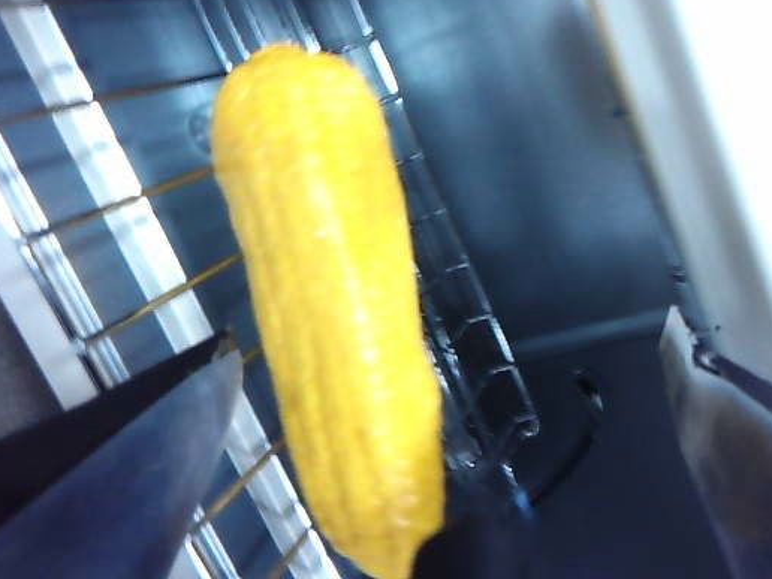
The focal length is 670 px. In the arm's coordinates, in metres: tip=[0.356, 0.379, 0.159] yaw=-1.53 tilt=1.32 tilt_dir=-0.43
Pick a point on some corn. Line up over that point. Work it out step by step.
Corn: pixel (326, 308)
Spot straight below the gripper: (428, 355)
Error right in the picture: about -0.018 m
Error up in the picture: about 0.006 m
Picture right, in the arm's axes = (cos(yaw), sin(yaw)) = (cos(-1.53), sin(-1.53)) = (0.041, -0.999)
Picture up, in the arm's axes = (-sin(yaw), cos(yaw)) = (0.999, 0.041)
Move = error right * picture right + error up * picture up = -0.018 * (0.041, -0.999) + 0.006 * (0.999, 0.041) = (0.005, 0.018) m
New position = tip + move = (0.356, 0.379) + (0.005, 0.018) = (0.361, 0.397) m
Length of the move = sqrt(0.005^2 + 0.018^2) = 0.019 m
Already lined up (within 0.02 m)? 0.019 < 0.02, so yes
